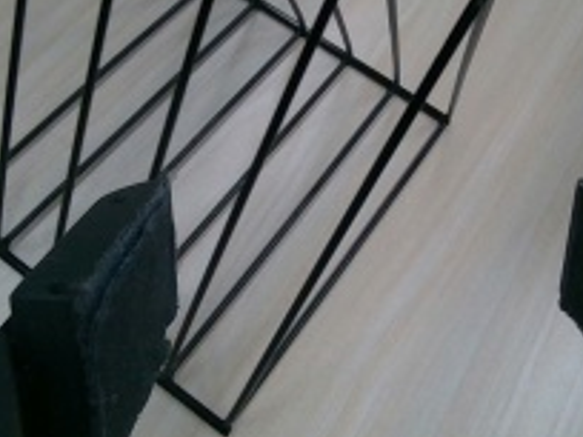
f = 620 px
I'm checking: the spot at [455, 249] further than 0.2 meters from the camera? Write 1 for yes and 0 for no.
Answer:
1
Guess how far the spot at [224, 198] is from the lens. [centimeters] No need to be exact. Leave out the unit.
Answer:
30
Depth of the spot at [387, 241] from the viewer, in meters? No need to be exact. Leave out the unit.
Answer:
0.30
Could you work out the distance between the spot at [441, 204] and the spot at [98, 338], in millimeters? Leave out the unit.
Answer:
258
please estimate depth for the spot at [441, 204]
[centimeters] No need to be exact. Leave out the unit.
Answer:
31
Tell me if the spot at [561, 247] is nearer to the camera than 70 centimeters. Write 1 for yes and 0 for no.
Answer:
1
